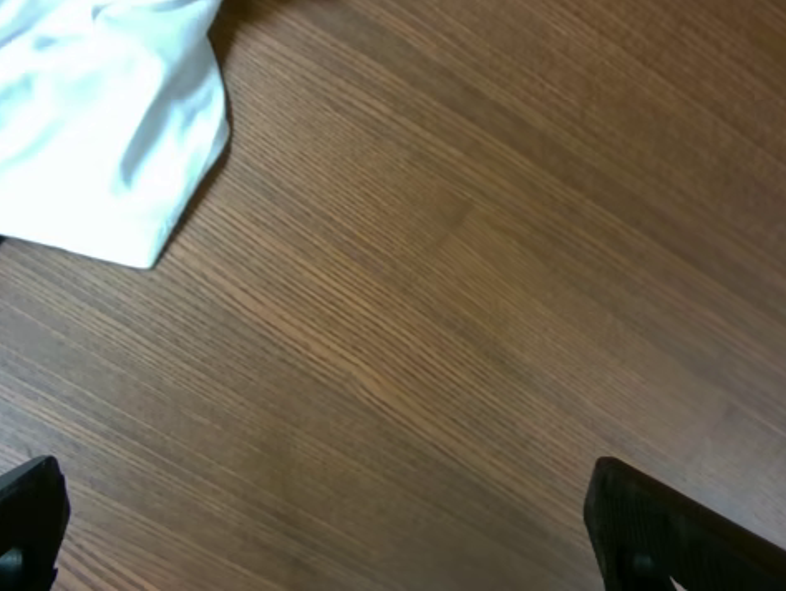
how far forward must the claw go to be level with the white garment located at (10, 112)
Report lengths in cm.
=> Around 12.9 centimetres to go.
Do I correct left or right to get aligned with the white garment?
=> I'm going with left.
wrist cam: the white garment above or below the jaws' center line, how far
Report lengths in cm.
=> Go 4.6 centimetres up.
